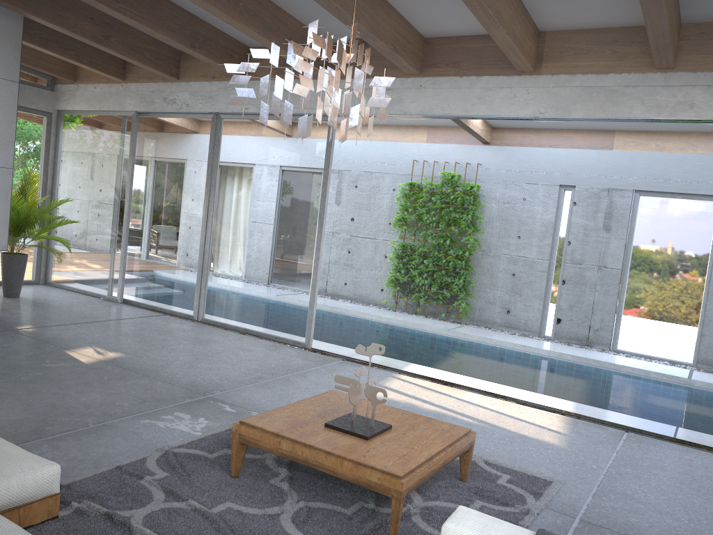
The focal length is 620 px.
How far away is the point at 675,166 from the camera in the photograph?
9.01 metres

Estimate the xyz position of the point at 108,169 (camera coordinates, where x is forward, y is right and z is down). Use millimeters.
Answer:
(9014, -3624, -1428)

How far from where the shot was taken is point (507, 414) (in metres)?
5.57

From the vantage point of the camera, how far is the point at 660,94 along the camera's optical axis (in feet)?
17.3

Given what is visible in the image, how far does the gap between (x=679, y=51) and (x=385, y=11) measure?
8.30 feet

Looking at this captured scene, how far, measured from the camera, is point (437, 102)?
20.7 feet

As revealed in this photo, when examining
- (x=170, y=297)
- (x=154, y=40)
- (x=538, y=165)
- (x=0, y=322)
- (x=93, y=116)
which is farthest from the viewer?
(x=538, y=165)

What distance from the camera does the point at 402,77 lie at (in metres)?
6.48

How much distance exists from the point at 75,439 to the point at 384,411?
198 centimetres

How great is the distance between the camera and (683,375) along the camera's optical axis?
8.21m

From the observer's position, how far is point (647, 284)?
9.27 m

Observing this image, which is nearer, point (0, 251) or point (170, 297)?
point (170, 297)

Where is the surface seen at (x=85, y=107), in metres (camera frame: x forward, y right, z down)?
(9.18, -4.02, -2.38)

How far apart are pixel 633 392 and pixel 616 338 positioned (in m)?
2.36

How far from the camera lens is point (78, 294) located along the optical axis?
364 inches

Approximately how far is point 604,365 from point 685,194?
9.13 ft

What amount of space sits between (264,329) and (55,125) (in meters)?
5.03

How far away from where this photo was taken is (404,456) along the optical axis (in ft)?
10.9

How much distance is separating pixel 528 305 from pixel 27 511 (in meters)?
8.50

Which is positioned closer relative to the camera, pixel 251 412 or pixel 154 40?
pixel 251 412

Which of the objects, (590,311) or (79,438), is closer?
(79,438)

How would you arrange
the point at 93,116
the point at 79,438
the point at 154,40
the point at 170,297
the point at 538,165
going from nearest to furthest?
the point at 79,438 < the point at 154,40 < the point at 170,297 < the point at 93,116 < the point at 538,165

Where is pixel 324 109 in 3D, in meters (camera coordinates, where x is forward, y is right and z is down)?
(2.65, -0.14, -0.68)
